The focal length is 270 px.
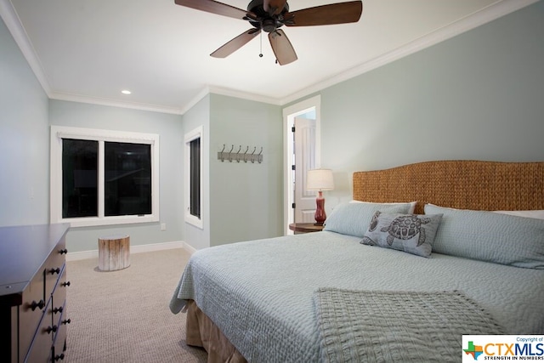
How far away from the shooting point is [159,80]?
3.51 m

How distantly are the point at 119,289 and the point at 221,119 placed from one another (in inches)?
97.1

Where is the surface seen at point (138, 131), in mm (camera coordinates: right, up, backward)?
(-2255, 850, -4555)

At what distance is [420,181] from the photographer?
2486mm

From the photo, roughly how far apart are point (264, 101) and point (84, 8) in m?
2.57

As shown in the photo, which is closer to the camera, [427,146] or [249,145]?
[427,146]

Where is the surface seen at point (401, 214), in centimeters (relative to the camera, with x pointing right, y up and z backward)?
(104, -26, -215)

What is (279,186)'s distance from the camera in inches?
172

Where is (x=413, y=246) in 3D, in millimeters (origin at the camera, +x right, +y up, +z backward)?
(965, -440, -1831)

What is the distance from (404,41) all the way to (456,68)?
1.81 feet

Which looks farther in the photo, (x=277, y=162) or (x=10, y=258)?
(x=277, y=162)

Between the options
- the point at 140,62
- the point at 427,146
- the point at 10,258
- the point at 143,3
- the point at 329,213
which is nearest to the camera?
the point at 10,258

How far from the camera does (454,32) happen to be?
2297 millimetres

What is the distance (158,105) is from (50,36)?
221 cm

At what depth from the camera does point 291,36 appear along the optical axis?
249 centimetres

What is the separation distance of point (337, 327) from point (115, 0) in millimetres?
2489

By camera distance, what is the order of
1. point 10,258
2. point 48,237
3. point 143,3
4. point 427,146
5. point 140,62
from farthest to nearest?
point 140,62 > point 427,146 > point 143,3 > point 48,237 > point 10,258

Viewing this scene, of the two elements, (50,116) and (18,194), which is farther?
(50,116)

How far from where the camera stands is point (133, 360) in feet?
5.91

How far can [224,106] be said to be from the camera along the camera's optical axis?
3.89 metres

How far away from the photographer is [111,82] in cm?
355

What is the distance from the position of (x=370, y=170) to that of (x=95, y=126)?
13.6 ft

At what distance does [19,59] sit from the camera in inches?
99.0
